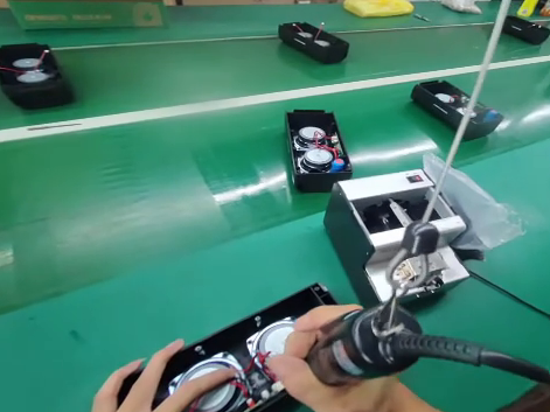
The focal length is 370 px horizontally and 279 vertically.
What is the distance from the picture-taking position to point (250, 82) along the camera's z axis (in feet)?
3.213

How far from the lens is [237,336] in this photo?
458 mm

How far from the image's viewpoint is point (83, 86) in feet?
2.909

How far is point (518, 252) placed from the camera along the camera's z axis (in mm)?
539

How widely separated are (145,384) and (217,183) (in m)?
0.385

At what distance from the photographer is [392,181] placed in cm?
44.7

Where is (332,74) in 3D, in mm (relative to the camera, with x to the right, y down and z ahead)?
(164, -513, 1011)

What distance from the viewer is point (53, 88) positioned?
0.813 meters

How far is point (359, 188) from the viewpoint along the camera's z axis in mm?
441

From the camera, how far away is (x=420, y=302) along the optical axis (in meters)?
0.520

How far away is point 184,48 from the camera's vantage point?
1.017m

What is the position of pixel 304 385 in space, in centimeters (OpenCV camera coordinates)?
(2.3, 14.8, 26.0)

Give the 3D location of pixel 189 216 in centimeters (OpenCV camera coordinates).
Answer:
(-12.3, 1.7, 62.4)
